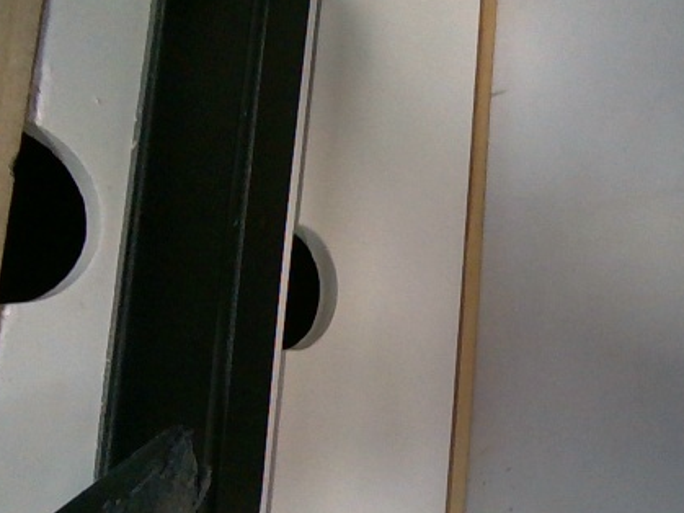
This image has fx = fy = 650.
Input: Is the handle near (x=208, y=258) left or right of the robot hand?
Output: Left.
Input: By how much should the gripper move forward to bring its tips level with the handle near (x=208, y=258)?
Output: 57 millimeters.
